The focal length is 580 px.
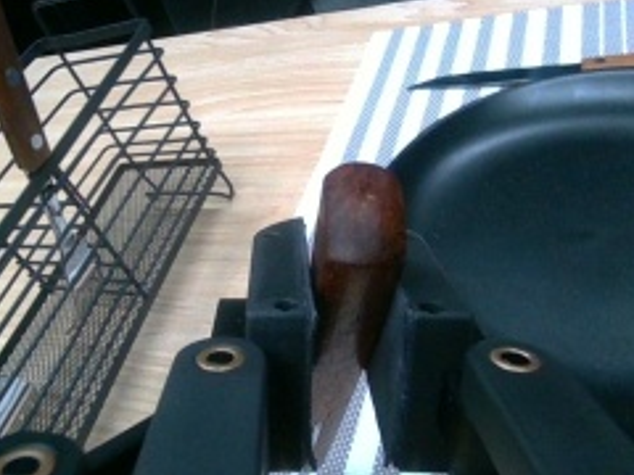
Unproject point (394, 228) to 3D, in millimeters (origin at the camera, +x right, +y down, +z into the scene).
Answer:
(11, -1, 85)

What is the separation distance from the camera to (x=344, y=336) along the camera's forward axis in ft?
0.297

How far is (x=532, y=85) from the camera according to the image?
32.7 centimetres

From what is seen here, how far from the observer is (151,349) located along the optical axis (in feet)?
1.016

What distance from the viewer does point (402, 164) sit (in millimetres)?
316

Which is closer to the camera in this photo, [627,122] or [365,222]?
[365,222]

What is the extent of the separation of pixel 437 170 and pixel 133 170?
20.2 centimetres

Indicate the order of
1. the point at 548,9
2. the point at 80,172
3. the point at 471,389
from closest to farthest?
the point at 471,389, the point at 548,9, the point at 80,172

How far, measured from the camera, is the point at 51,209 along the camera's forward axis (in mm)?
235

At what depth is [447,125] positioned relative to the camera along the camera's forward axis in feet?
1.070

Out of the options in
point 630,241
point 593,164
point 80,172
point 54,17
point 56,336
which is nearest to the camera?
point 630,241

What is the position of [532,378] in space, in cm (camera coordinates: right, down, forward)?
(2.5, 1.6, 6.8)

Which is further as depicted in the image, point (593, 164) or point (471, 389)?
point (593, 164)

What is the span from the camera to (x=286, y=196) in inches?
14.36

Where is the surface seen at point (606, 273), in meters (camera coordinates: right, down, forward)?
(0.124, 0.016, 0.256)

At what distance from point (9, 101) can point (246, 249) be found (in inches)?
6.68

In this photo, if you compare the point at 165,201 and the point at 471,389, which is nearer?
the point at 471,389

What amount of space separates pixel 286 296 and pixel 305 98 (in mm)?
375

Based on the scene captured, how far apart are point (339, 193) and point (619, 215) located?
232 mm

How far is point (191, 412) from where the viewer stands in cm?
6.0

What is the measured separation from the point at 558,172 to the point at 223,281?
189 mm

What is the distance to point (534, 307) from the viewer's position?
253mm

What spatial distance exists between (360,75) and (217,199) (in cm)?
14.8
